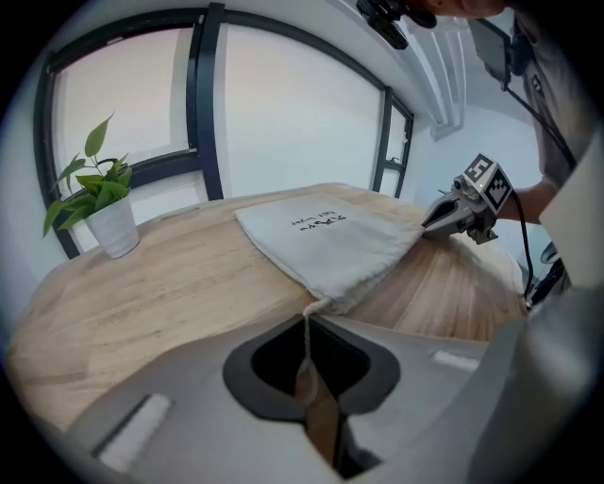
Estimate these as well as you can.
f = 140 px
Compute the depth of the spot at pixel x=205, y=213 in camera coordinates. About 0.31 meters from the camera.
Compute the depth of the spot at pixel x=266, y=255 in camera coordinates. About 0.18 meters from the camera.
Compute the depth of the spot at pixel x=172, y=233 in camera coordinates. About 0.23 meters from the camera.
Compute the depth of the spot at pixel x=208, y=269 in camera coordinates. About 0.15 meters from the camera.
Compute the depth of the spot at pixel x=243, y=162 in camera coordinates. About 0.69 meters from the camera.
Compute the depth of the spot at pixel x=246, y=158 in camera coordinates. About 0.69 meters from the camera.
